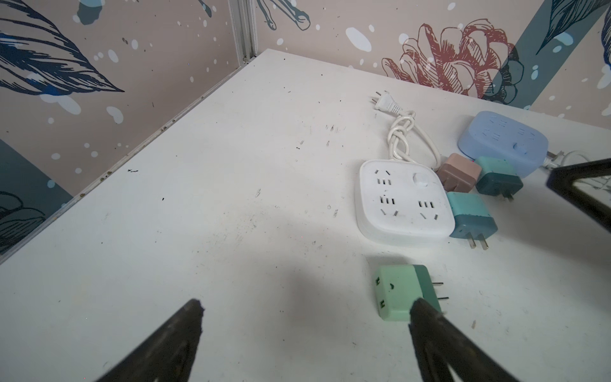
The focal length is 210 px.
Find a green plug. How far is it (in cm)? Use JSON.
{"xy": [400, 293], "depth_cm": 18.3}
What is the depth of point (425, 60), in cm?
44.9
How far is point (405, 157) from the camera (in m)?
0.308
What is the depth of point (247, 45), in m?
0.540
